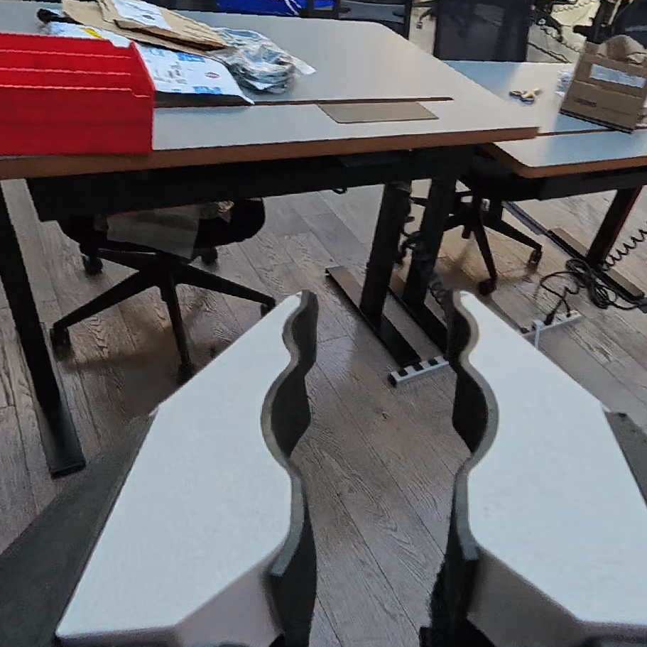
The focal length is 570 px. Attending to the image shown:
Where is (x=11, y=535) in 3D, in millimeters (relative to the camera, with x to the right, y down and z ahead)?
(-676, 470, 1339)

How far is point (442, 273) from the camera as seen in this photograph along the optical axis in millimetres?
2385

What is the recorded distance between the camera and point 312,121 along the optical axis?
1.132m

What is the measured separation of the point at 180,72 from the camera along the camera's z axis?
1.135 m

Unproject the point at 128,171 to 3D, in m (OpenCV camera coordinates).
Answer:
(-0.313, -0.253, 1.007)

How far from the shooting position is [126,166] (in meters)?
0.945

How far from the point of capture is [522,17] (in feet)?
7.150

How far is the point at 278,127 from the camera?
109.1 centimetres

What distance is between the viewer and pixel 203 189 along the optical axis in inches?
42.57

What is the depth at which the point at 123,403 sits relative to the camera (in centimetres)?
165.9

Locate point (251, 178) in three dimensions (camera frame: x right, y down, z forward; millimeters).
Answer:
(-125, -273, 1110)

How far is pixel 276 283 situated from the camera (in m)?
2.161
